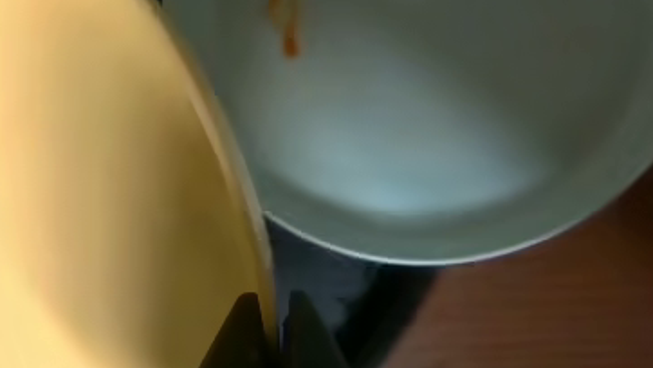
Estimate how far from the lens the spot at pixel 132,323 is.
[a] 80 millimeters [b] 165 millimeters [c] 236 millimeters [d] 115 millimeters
[d]
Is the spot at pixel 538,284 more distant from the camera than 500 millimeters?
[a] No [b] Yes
[a]
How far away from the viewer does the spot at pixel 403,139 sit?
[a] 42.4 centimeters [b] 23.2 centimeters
[b]
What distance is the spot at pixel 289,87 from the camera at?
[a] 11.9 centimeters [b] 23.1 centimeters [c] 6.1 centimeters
[b]
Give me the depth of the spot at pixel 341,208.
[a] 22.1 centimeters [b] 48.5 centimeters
[a]
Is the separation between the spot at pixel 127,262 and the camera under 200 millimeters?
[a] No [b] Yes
[b]
